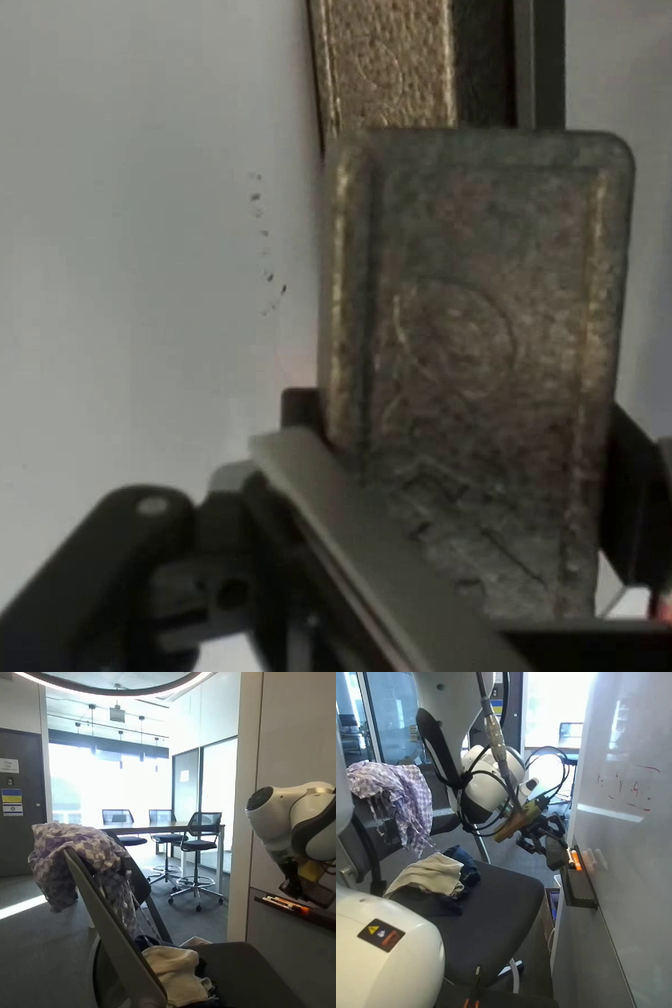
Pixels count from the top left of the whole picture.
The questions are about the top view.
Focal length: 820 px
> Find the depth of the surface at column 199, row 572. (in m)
0.110 meters.
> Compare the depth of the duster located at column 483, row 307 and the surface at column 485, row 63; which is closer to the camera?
That's the duster located at column 483, row 307.
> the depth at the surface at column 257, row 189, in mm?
The camera is 249 millimeters from the surface at column 257, row 189.
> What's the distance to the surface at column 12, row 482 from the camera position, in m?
Roughly 0.207 meters.
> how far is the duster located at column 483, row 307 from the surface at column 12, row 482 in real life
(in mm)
It comes to 134 millimeters.
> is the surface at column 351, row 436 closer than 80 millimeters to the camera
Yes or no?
No
